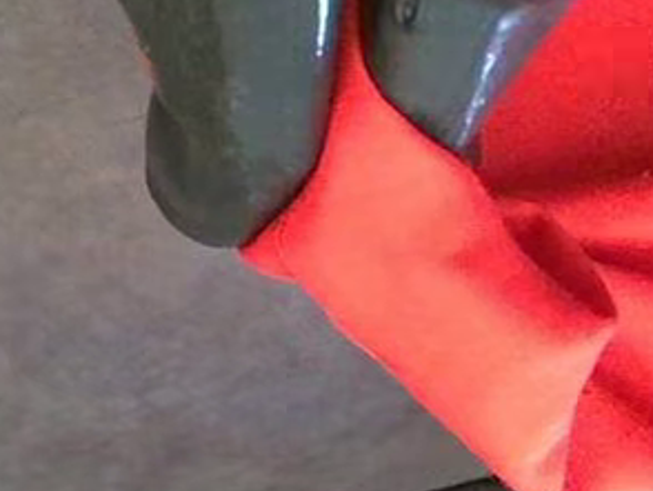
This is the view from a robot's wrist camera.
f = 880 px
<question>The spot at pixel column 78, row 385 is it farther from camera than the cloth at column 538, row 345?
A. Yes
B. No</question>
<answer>A</answer>
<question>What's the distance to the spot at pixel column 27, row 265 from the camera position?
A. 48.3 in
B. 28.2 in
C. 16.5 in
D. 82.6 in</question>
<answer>C</answer>
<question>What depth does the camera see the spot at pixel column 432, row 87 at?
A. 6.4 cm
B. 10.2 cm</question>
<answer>A</answer>
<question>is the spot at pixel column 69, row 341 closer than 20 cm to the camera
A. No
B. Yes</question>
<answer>A</answer>
